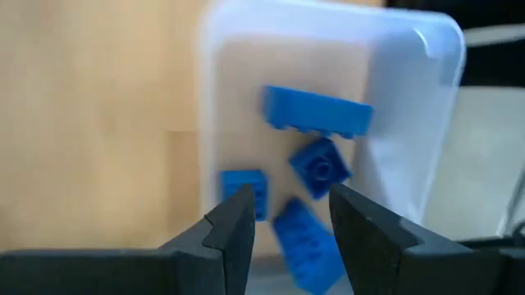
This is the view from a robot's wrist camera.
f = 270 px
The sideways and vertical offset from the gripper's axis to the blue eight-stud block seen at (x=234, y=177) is 0.031 m to the left and 0.024 m down.
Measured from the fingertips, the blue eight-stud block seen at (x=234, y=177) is 0.079 m away.
